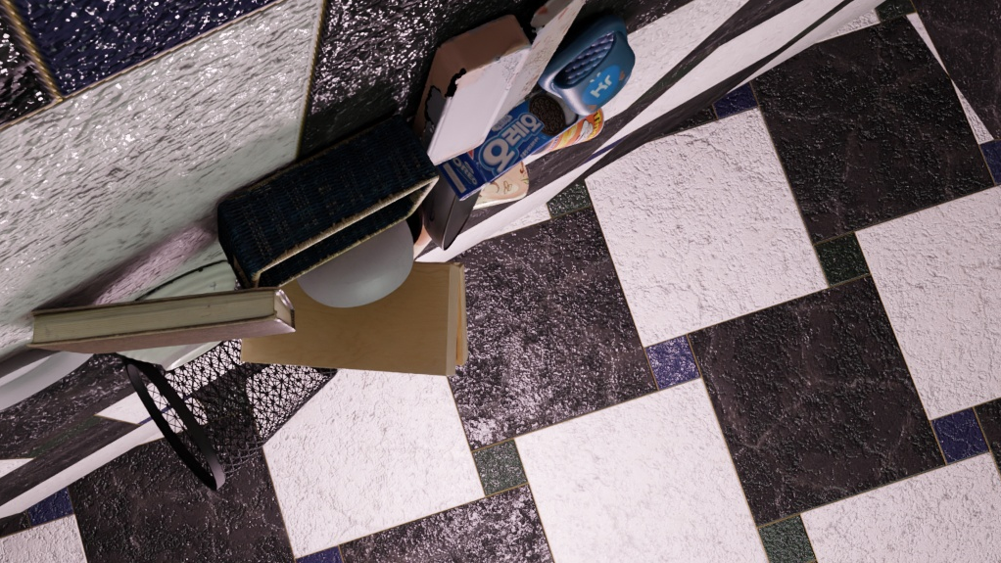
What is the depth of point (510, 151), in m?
0.997
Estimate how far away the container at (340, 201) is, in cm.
82.6
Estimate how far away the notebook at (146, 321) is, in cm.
83.4
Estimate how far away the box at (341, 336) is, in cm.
105.8
